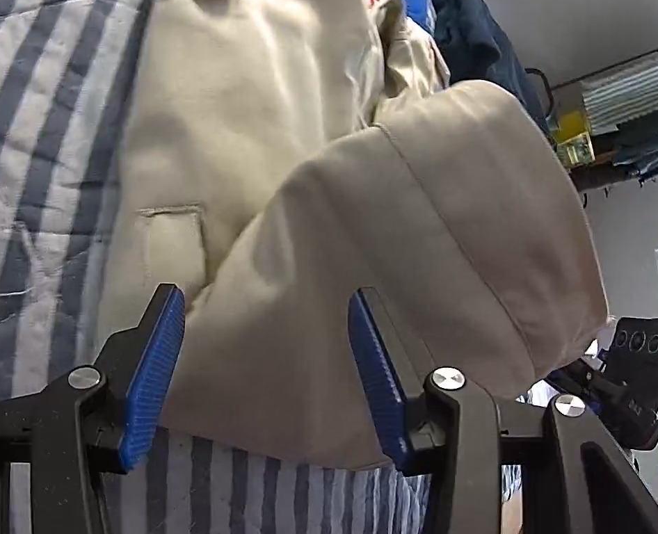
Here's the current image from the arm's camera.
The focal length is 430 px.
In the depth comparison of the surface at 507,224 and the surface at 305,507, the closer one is the surface at 507,224.
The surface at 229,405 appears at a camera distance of 149 mm.
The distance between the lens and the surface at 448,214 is 129 mm.
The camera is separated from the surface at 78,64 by 140 mm.
